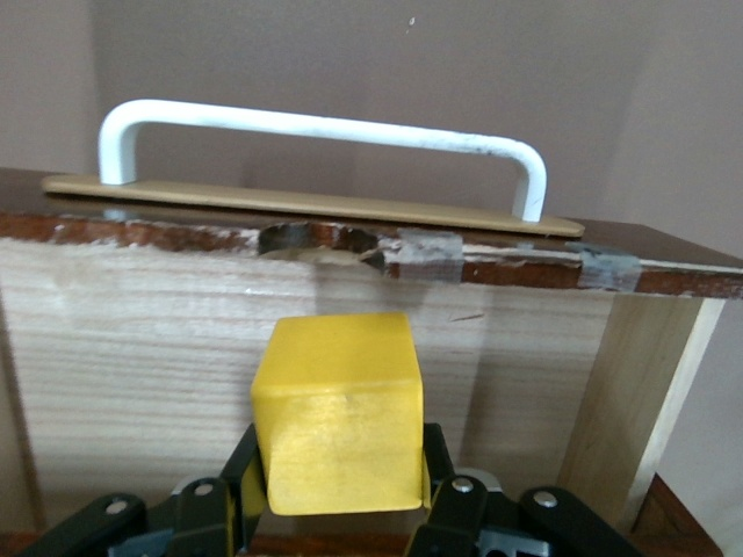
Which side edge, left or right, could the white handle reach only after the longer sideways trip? right
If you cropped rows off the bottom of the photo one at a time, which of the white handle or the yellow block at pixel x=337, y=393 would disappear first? the yellow block
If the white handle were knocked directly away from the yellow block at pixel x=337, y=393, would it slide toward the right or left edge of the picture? left
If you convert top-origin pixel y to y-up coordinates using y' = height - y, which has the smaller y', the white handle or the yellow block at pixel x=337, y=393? the yellow block
